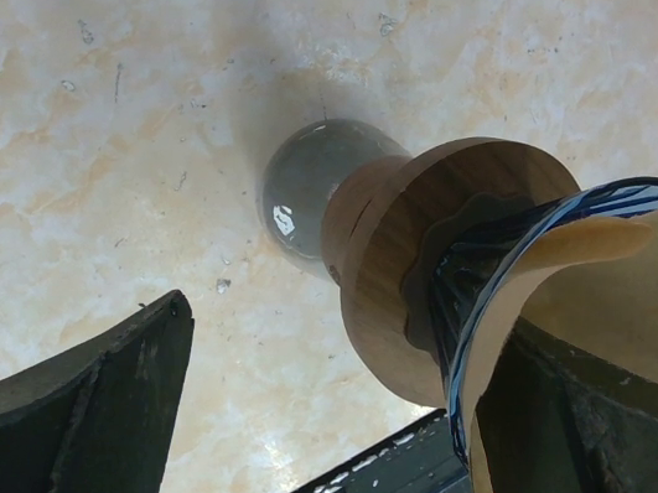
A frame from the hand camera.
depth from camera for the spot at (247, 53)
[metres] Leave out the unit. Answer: 0.273
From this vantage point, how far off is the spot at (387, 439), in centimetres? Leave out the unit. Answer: 39.2
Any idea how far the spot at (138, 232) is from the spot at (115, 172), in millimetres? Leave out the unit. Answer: 33
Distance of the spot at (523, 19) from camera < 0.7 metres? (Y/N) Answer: Y
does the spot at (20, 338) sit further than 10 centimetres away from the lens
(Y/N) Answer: Y
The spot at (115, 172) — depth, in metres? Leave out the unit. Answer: 0.268
